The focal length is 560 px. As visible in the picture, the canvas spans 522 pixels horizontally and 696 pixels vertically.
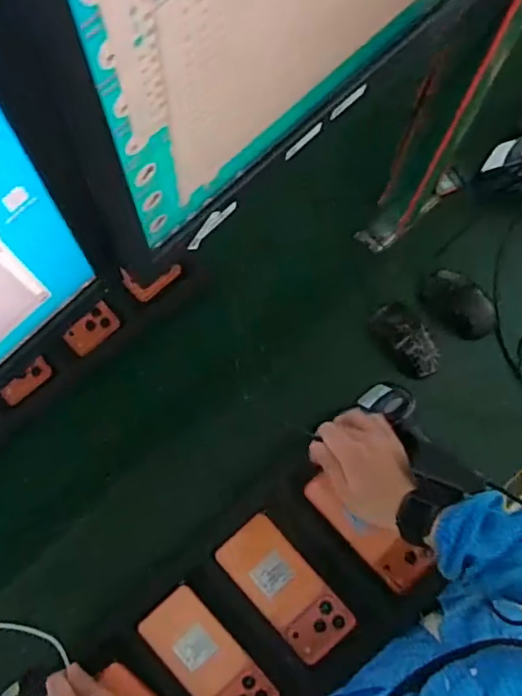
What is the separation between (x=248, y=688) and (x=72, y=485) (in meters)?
0.384

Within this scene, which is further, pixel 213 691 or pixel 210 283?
pixel 210 283

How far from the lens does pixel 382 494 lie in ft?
1.787

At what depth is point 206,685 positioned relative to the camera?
0.575 metres

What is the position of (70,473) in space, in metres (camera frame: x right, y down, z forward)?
(-0.282, 0.186, 0.802)

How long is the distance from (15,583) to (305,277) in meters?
0.603

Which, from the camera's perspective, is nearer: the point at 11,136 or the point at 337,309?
the point at 11,136

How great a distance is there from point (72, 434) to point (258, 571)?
1.175 ft

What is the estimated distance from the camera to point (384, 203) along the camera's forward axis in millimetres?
805

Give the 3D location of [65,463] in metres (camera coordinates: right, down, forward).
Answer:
(-0.289, 0.170, 0.799)

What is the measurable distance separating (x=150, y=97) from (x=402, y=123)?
584mm

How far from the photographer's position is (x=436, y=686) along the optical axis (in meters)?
0.428

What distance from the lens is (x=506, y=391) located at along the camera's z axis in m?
0.806

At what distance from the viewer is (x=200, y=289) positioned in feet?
2.780

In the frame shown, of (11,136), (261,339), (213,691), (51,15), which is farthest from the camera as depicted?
(261,339)

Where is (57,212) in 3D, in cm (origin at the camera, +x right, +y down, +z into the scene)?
(-8.9, -5.8, 24.7)

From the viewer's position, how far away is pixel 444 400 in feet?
2.805

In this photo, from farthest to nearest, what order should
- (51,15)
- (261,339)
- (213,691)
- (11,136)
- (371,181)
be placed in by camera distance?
1. (261,339)
2. (371,181)
3. (213,691)
4. (11,136)
5. (51,15)

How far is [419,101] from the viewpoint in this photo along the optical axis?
71.3 cm

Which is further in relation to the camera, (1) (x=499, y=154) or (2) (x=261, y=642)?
(1) (x=499, y=154)

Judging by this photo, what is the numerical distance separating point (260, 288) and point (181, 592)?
454 mm

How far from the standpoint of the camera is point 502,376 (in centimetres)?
80.9

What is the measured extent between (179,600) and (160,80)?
0.544m
